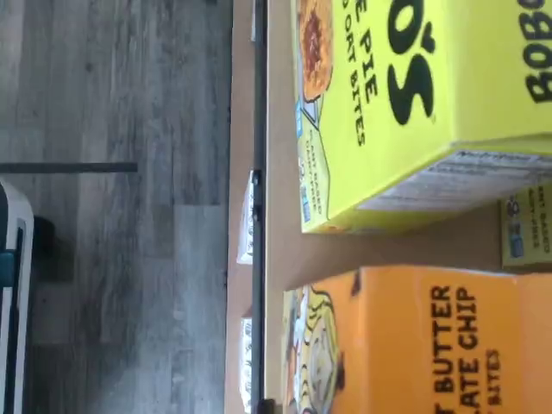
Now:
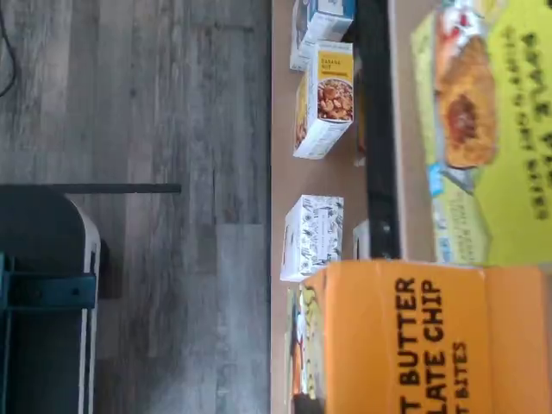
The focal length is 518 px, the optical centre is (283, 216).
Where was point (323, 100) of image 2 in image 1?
hidden
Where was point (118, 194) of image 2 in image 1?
[70, 174]
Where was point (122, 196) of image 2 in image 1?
[76, 175]
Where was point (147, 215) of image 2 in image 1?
[102, 195]
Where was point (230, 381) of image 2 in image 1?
[186, 368]
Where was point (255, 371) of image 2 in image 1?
[213, 357]
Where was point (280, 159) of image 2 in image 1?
[239, 137]
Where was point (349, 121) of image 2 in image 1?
hidden
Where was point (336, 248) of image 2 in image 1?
hidden
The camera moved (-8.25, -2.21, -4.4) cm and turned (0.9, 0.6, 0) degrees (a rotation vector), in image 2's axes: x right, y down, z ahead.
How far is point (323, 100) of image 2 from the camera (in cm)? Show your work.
In image 1: hidden, so can't triangulate
Depth by eye ≈ 80.2 cm
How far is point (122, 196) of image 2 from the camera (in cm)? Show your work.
In image 1: (76, 175)
Lens distortion: small
Without the rotation = (76, 175) rotated by (-0.9, -0.6, 0) degrees = (70, 183)
Parallax in x = 70 − 122 = -52 px
Pixels from centre = 70 − 283 = -213 px
Depth = (focal length × move right − pixels from centre × move ahead) / parallax = (518 × (-8.25) − (-213) × (-4.4)) / (-52) = (-4273.5 − 937.2) / (-52) = -5210.7 / (-52) = 100.2 cm
